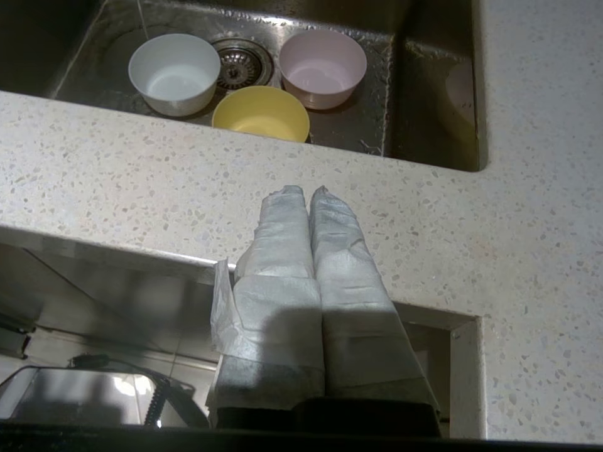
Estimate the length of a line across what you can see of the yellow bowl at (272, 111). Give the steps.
Actual size ≈ 11.5 cm
Endpoints: (220, 103), (308, 118)
Size in pixels = √((308 - 220)² + (118 - 103)²) = 89 px
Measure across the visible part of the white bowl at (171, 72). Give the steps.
Actual size ≈ 11.8 cm
Endpoints: (129, 62), (214, 84)
Size in pixels = √((214 - 129)² + (84 - 62)²) = 88 px
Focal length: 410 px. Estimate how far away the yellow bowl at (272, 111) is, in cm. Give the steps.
Distance = focal length · actual size / size in pixels = 410 · 11.5 / 89 = 53.0 cm
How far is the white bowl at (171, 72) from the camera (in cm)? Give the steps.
Distance = focal length · actual size / size in pixels = 410 · 11.8 / 88 = 55.0 cm
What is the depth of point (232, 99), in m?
0.521
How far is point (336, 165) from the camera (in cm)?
26.7
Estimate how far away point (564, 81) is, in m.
0.306
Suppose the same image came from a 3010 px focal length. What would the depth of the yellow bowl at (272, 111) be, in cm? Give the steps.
Distance = focal length · actual size / size in pixels = 3010 · 11.5 / 89 = 388.9 cm
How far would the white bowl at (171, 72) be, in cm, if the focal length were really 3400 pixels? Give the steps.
Distance = focal length · actual size / size in pixels = 3400 · 11.8 / 88 = 455.9 cm
